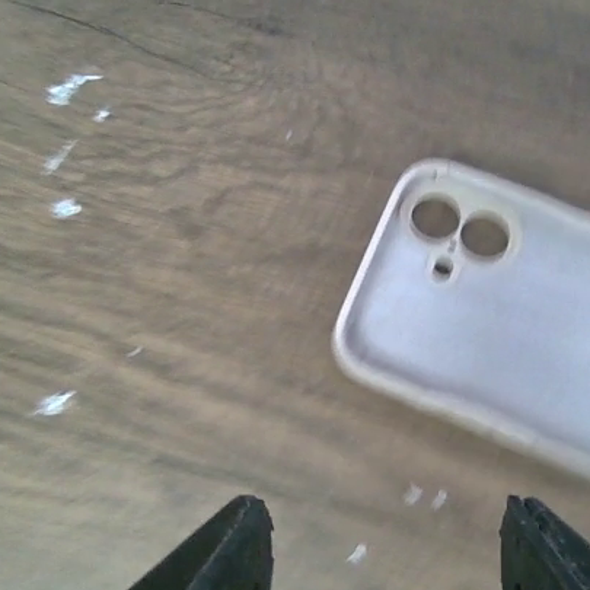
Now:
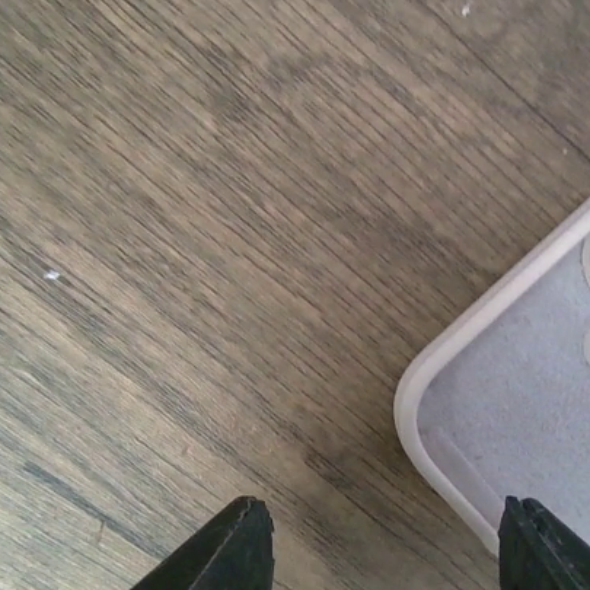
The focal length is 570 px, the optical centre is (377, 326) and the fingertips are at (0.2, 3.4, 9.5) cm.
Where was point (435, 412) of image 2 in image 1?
[360, 343]
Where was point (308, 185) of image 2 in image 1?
[245, 253]
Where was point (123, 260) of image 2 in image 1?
[166, 330]
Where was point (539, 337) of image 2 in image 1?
[399, 279]
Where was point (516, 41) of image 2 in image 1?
[320, 137]
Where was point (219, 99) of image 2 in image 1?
[184, 232]
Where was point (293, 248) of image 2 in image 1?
[249, 287]
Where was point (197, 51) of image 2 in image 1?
[165, 215]
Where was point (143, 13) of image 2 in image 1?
[134, 210]
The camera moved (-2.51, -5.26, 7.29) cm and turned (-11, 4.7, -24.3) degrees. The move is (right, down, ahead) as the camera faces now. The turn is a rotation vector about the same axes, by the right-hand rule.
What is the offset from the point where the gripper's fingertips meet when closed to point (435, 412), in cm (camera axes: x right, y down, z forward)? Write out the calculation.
Same point in image 1: (360, 343)
Lens distortion: small
Without the rotation = (360, 343) rotated by (11, -4.7, 24.3) degrees = (331, 217)
Parallax in y = 217 − 412 = -195 px
Pixels from centre = 217 − 326 = -109 px
Depth = (focal length × move down − pixels from centre × move ahead) / parallax = (570 × (-5.26) − (-109) × 7.29) / (-195) = (-2998.2 − (-794.61)) / (-195) = -2203.59 / (-195) = 11.3 cm
Right of the camera = (x − centre x) × depth / focal length = (435 − 377) × 11.3 / 570 = 1.1 cm
Down from the camera = (y − centre y) × depth / focal length = (412 − 326) × 11.3 / 570 = 1.7 cm
Offset = (right, down, depth) − fingertips = (1.1, 1.7, 11.3) − (0.2, 3.4, 9.5) = (0.9, -1.7, 1.8) cm
Is that point where the fingertips would close? no
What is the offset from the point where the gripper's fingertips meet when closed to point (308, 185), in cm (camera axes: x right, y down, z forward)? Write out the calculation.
Same point in image 1: (245, 253)
Lens distortion: small
Without the rotation = (245, 253) rotated by (11, -4.7, 24.3) degrees = (257, 75)
Parallax in y = 75 − 185 = -110 px
Pixels from centre = 75 − 326 = -251 px
Depth = (focal length × move down − pixels from centre × move ahead) / parallax = (570 × (-5.26) − (-251) × 7.29) / (-110) = (-2998.2 − (-1829.79)) / (-110) = -1168.41 / (-110) = 10.6 cm
Right of the camera = (x − centre x) × depth / focal length = (308 − 377) × 10.6 / 570 = -1.3 cm
Down from the camera = (y − centre y) × depth / focal length = (185 − 326) × 10.6 / 570 = -2.6 cm
Offset = (right, down, depth) − fingertips = (-1.3, -2.6, 10.6) − (0.2, 3.4, 9.5) = (-1.5, -6.0, 1.1) cm
Is that point where the fingertips would close? no
